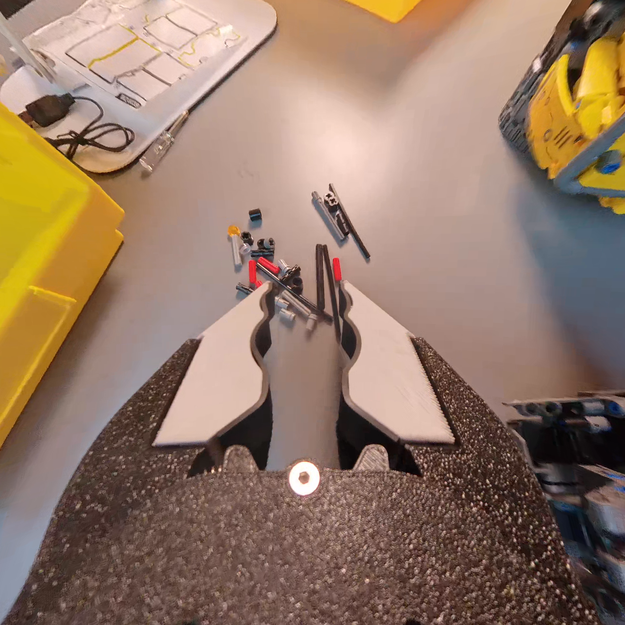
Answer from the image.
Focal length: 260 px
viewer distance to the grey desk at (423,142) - 20.1 cm.
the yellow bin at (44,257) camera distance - 13.2 cm.
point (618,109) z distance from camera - 12.3 cm.
